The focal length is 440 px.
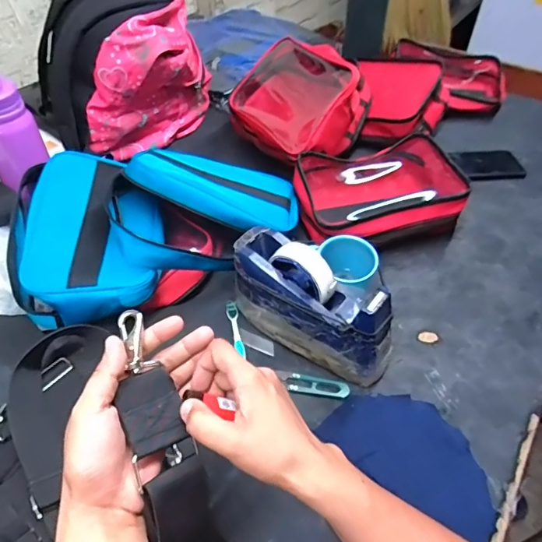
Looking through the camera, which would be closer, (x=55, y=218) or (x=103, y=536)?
(x=103, y=536)

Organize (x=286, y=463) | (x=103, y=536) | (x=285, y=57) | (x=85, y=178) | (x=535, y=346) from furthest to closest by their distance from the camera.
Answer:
(x=285, y=57), (x=85, y=178), (x=535, y=346), (x=286, y=463), (x=103, y=536)

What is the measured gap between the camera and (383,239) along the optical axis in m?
0.656

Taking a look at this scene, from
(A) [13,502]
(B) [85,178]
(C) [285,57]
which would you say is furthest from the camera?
(C) [285,57]

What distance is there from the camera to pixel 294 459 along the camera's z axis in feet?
1.014

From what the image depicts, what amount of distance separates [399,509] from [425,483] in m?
0.139

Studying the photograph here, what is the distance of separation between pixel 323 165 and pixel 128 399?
19.84 inches

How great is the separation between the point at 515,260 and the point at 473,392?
0.253 m

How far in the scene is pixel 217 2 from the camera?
1374 mm

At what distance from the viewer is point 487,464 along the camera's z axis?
0.451 m

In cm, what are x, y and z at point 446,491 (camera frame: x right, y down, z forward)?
(17.3, 21.8, 43.4)

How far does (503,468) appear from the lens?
1.468 ft

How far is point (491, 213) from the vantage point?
0.724 meters

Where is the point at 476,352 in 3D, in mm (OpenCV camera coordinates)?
(257, 102, 550)

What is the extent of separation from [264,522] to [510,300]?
0.431 m

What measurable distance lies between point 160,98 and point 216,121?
0.134 metres

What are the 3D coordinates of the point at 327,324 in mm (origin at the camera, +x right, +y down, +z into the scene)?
(63, 59, 489)

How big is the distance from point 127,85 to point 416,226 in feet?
1.660

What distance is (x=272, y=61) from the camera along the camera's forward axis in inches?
32.75

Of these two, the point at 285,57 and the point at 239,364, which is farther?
the point at 285,57

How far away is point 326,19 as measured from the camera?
193.0cm

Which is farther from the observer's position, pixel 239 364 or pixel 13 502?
pixel 13 502

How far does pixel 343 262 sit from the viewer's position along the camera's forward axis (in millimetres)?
604
